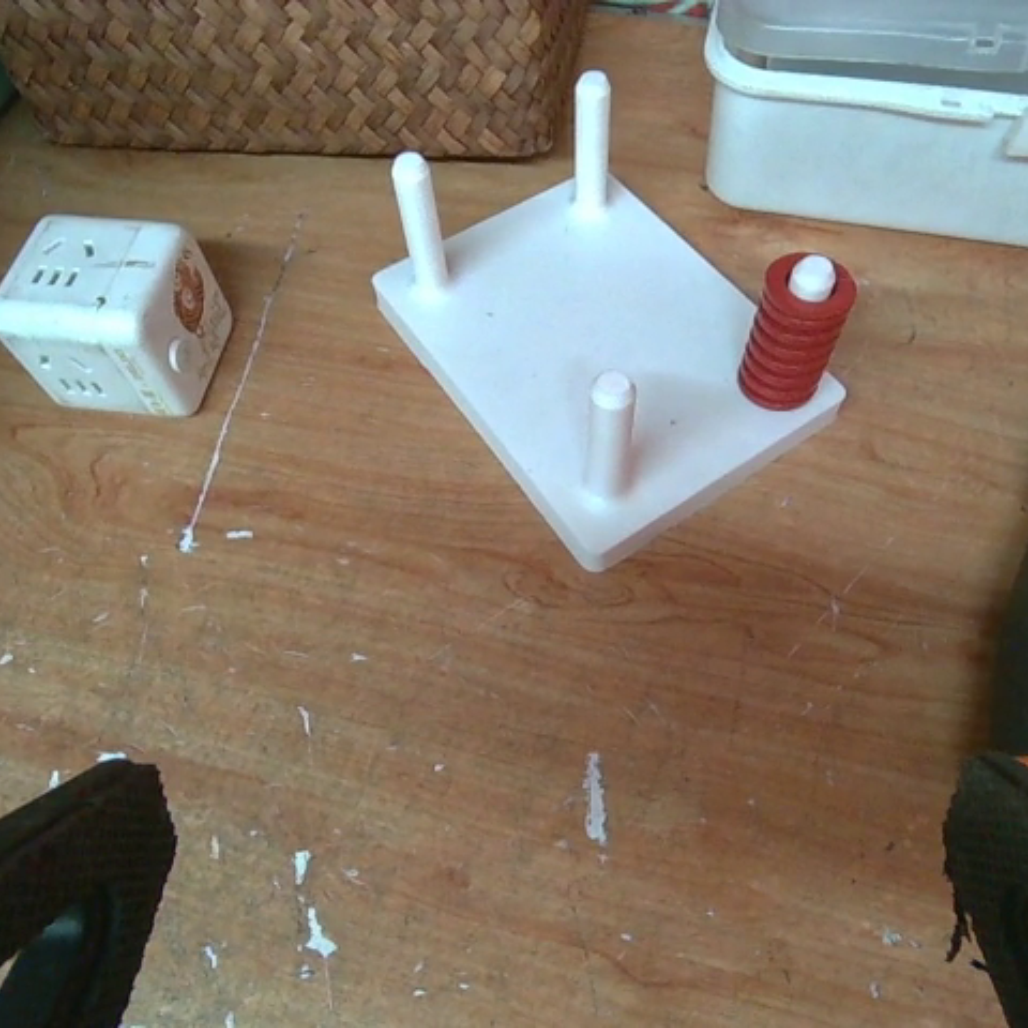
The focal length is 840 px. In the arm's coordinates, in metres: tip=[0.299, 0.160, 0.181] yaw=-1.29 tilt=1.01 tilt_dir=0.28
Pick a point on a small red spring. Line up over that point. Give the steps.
Small red spring: at (793, 341)
Going straight down, the gripper lands at: (565, 925)
Error right in the image ~ 0.077 m
Error up in the image ~ 0.169 m
Image right, in the arm's axes = (cos(yaw), sin(yaw)) = (cos(-1.29), sin(-1.29)) = (0.277, -0.961)
Image up, in the arm's axes = (-sin(yaw), cos(yaw)) = (0.961, 0.277)
Move = error right * image right + error up * image up = 0.077 * (0.277, -0.961) + 0.169 * (0.961, 0.277) = (0.184, -0.027) m
Target = tip + move = (0.299, 0.160) + (0.184, -0.027) = (0.483, 0.133) m
Length of the move = sqrt(0.184**2 + (-0.027)**2) = 0.186 m
Lined up before the move (within 0.02 m)? 0.186 >= 0.02, so no
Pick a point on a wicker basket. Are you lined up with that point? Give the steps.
Wicker basket: at (253, 76)
Going straight down, the gripper lands at: (565, 925)
Error right in the image ~ -0.135 m
Error up in the image ~ 0.327 m
Image right, in the arm's axes = (cos(yaw), sin(yaw)) = (cos(-1.29), sin(-1.29)) = (0.277, -0.961)
Image up, in the arm's axes = (-sin(yaw), cos(yaw)) = (0.961, 0.277)
Move = error right * image right + error up * image up = -0.135 * (0.277, -0.961) + 0.327 * (0.961, 0.277) = (0.277, 0.220) m
Target = tip + move = (0.299, 0.160) + (0.277, 0.220) = (0.576, 0.380) m
Length of the move = sqrt(0.277**2 + 0.220**2) = 0.354 m
Lined up (within 0.02 m)? 0.354 >= 0.02, so no
